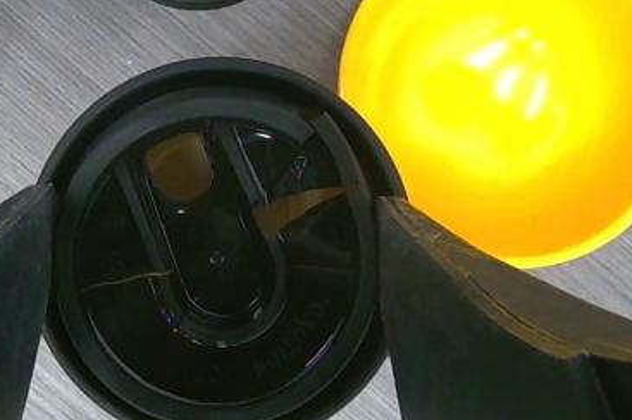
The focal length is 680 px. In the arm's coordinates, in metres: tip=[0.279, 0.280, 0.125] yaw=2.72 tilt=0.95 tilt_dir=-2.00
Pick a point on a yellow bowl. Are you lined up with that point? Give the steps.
Yellow bowl: pixel (510, 83)
Where the gripper would land, going straight down: (212, 214)
Gap right in the picture ≈ 0.108 m
Gap up in the picture ≈ 0.045 m
Picture right, in the arm's axes = (cos(yaw), sin(yaw)) = (cos(2.72), sin(2.72)) = (-0.912, 0.409)
Picture up, in the arm's axes = (-sin(yaw), cos(yaw)) = (-0.409, -0.912)
Move = gap right × picture right + gap up × picture up = 0.108 × (-0.912, 0.409) + 0.045 × (-0.409, -0.912) = (-0.117, 0.003) m
Target = tip + move = (0.279, 0.280) + (-0.117, 0.003) = (0.162, 0.283) m
Length of the move = √((-0.117)² + 0.003²) = 0.117 m
Lined up (within 0.02 m)? 0.117 ≥ 0.02, so no
